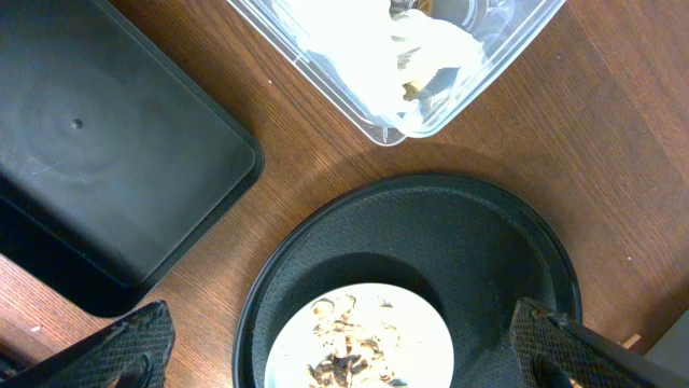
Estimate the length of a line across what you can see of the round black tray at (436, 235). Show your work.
Actual size ≈ 33.4 cm
Edge pixels: (255, 281), (576, 280)
Apparent size = √((576 − 255)² + (281 − 280)²) = 321 px
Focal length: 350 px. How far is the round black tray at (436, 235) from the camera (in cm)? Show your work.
Distance from the camera = focal length × actual size ÷ apparent size = 350 × 33.4 ÷ 321 = 36.4 cm
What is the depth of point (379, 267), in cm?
34.4
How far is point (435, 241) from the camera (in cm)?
35.0
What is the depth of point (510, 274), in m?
0.371
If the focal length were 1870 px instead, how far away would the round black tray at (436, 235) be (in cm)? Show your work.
Distance from the camera = focal length × actual size ÷ apparent size = 1870 × 33.4 ÷ 321 = 194.6 cm
